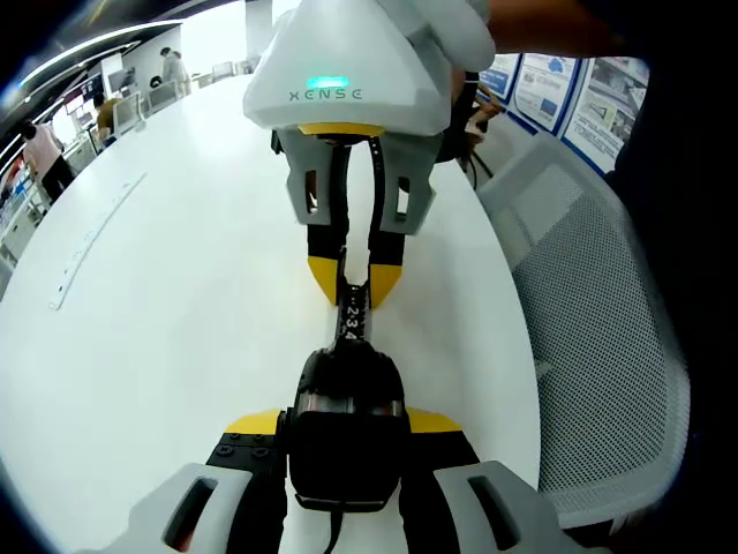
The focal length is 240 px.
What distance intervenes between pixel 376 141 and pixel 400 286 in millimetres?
125

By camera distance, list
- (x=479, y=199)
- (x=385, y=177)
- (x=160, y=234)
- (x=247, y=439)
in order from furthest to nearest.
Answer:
(x=479, y=199), (x=160, y=234), (x=385, y=177), (x=247, y=439)

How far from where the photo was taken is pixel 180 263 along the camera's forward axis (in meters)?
0.20

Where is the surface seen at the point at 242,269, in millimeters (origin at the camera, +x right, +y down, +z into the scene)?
(-102, -20, 201)

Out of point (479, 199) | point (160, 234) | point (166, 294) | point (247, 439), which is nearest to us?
point (247, 439)

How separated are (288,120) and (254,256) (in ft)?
0.55

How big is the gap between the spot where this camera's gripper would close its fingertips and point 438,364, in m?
0.08

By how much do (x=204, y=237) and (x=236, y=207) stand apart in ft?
0.17

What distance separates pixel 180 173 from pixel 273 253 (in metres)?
0.27

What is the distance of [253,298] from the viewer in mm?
187

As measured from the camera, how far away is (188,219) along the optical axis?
0.759 ft

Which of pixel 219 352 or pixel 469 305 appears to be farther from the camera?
pixel 469 305

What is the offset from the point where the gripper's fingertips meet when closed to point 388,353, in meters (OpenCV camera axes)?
(0.019, -0.014, 0.059)

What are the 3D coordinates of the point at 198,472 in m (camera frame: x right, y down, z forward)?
(-0.048, 0.054, 0.047)

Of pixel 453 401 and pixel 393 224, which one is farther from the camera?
pixel 453 401

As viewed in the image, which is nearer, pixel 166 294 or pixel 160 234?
pixel 166 294

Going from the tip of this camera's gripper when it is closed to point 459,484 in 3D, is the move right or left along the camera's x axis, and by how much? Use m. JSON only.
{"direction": "right", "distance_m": 0.025}

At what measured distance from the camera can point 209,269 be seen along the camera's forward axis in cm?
19.8

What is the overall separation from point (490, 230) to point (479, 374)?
188mm

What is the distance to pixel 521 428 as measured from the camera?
146 mm

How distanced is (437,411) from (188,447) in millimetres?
182

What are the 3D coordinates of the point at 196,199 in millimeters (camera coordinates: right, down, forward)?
(-207, -120, 252)

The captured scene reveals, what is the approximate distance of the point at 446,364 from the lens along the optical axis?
0.572ft

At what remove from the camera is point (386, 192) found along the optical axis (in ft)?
0.42

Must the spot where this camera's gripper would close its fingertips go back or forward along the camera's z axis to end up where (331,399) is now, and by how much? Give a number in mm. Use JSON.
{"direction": "back", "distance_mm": 38}

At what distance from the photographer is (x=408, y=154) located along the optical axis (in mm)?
111

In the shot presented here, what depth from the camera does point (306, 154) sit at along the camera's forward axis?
0.401 feet
